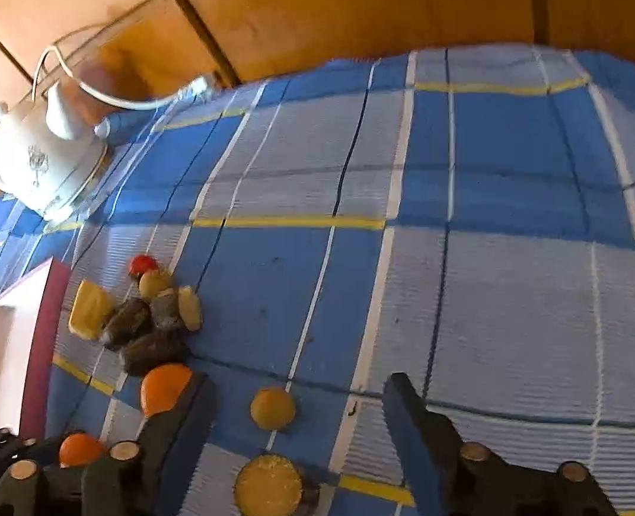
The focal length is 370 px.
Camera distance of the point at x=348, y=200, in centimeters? 25.2 cm
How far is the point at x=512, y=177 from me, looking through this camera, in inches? 8.5 in
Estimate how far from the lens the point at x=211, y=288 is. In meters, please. 0.253 m
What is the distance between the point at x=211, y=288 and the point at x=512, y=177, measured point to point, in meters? 0.223 m
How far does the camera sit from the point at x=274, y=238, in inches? 10.1 in
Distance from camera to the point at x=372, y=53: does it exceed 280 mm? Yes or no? yes
